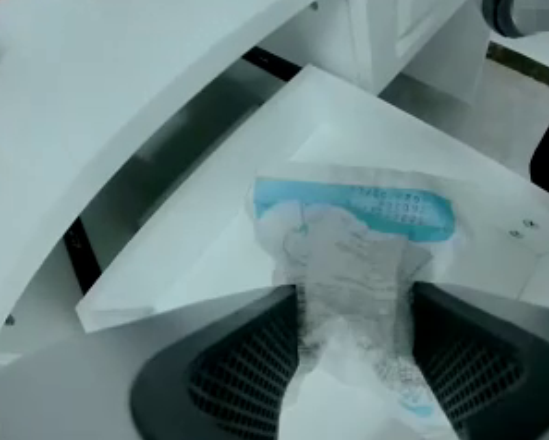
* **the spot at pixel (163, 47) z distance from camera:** 157 millimetres
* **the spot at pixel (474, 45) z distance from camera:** 507 millimetres
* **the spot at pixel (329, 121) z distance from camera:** 276 millimetres
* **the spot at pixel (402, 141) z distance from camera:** 218 millimetres
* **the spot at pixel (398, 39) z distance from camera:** 223 millimetres
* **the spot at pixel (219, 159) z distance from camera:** 274 millimetres
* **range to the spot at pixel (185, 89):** 140 millimetres
